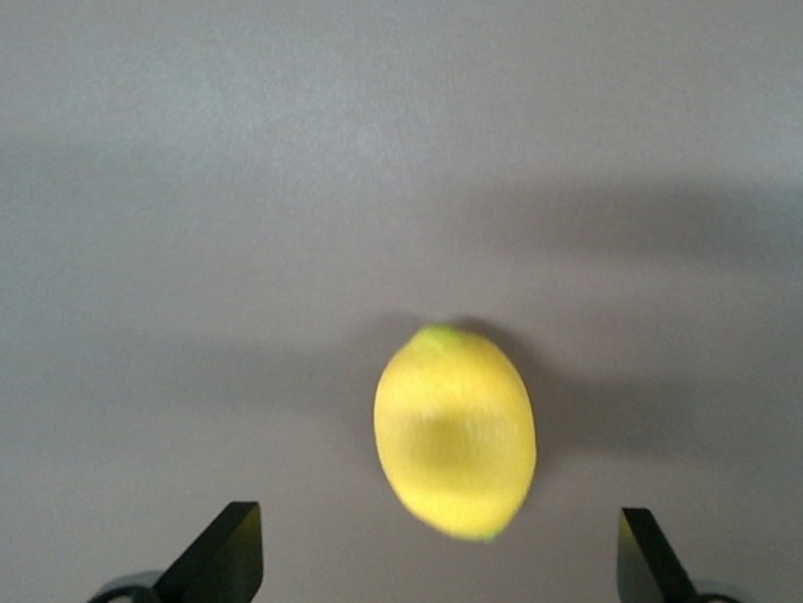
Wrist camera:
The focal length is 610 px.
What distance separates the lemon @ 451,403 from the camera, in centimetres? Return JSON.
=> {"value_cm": 22.5}
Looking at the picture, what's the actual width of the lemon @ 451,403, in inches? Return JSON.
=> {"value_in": 2.4}
